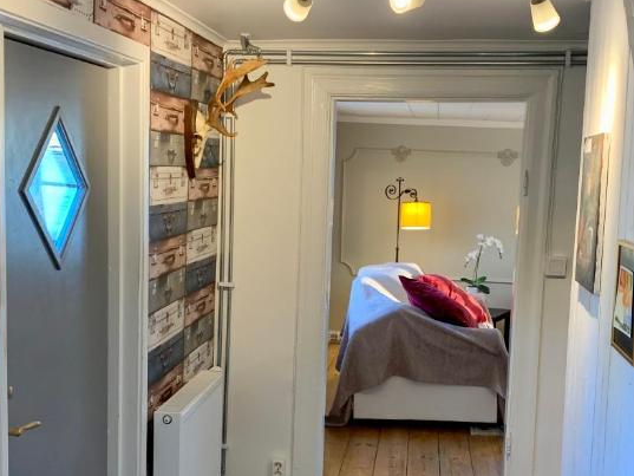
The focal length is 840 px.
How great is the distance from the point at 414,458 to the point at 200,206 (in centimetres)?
195

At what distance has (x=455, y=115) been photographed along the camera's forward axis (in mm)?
7518

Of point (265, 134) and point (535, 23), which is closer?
point (535, 23)

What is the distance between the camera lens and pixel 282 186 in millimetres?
3970

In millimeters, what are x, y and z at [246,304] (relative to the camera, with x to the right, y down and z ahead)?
(-334, 316, 4014)

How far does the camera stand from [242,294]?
402 cm

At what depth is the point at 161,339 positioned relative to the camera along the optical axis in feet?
10.5

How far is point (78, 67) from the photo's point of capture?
262cm

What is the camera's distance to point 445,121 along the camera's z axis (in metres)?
7.99

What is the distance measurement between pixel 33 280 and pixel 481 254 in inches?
253

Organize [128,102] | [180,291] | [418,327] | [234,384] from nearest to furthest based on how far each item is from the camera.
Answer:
[128,102]
[180,291]
[234,384]
[418,327]

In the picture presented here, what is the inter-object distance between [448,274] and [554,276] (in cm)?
461

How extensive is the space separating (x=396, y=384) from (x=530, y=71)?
2.12 m

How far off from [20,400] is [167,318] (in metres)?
1.00

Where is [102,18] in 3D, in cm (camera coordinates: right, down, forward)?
(-64, -65, 261)

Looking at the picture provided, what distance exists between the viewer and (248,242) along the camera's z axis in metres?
4.00

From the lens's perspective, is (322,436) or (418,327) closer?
(322,436)

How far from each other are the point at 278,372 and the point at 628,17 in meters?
2.42

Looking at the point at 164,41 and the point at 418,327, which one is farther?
the point at 418,327

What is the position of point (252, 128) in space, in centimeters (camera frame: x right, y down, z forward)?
(-30, -51, 398)

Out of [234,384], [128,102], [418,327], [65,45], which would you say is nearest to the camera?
[65,45]

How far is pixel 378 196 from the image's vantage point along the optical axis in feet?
27.4

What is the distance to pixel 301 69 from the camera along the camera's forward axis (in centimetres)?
393
